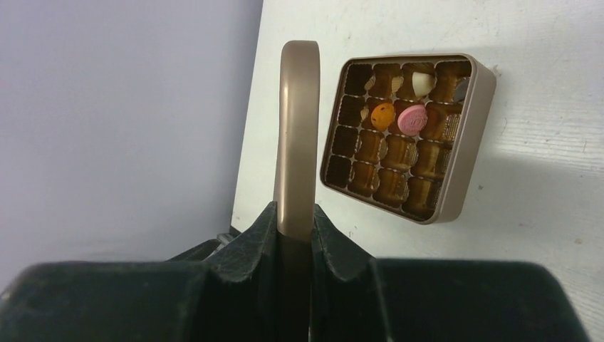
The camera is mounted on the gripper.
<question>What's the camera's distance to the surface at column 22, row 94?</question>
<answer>51.6 cm</answer>
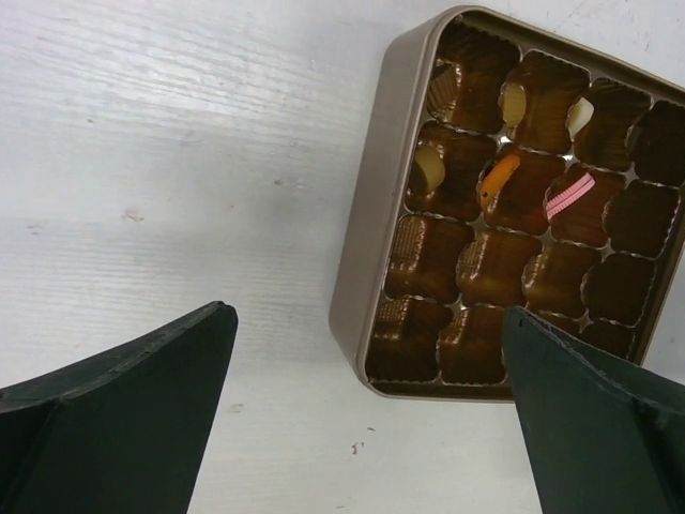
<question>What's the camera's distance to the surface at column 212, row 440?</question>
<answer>27.1 cm</answer>
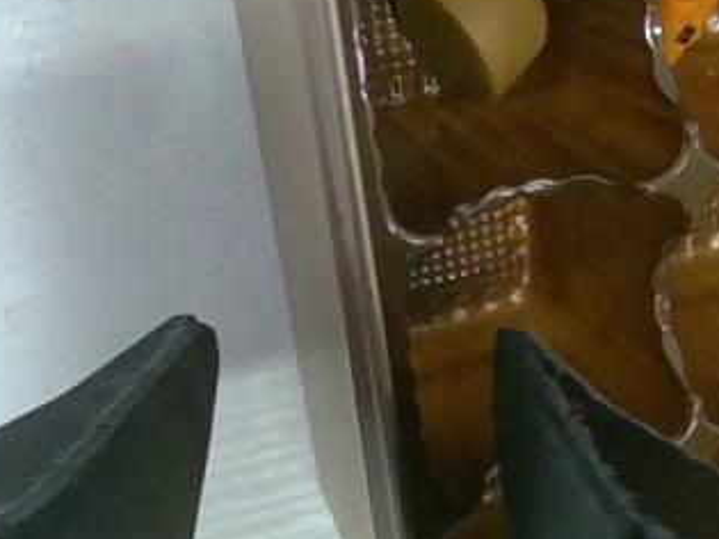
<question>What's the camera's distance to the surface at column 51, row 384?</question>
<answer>17.2 cm</answer>
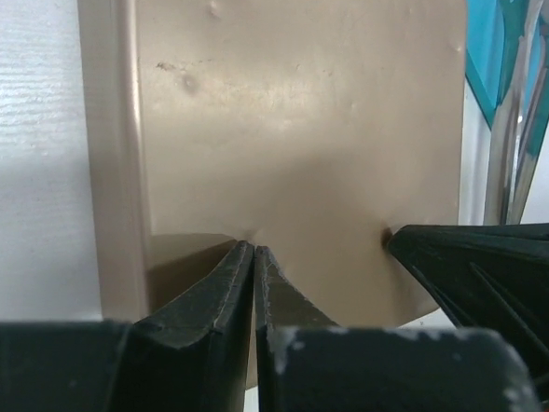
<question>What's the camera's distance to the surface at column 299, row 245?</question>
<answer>16.6 cm</answer>
